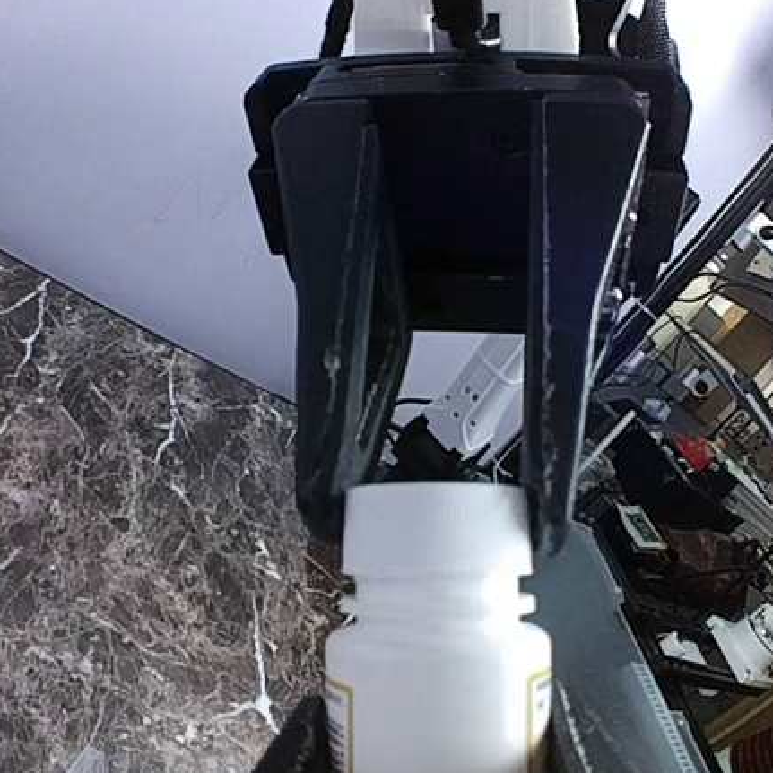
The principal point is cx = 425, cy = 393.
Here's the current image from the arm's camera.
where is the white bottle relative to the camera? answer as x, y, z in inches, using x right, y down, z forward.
(0.1, 1.4, 2.8)
